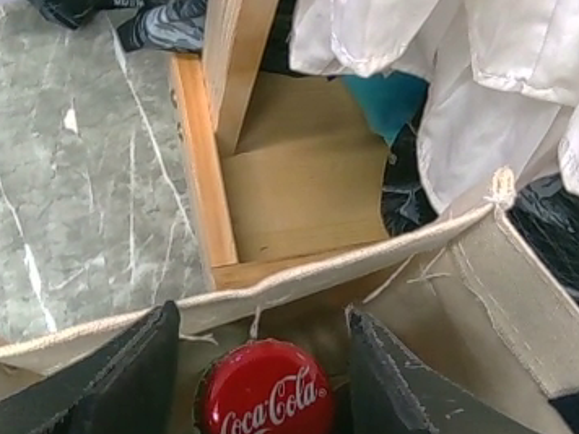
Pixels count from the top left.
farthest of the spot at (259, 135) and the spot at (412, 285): The spot at (259, 135)
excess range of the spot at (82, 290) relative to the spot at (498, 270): 21.5 centimetres
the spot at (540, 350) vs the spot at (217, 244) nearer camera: The spot at (540, 350)
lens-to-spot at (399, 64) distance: 30.5 centimetres
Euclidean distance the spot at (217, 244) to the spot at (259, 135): 10.1 centimetres
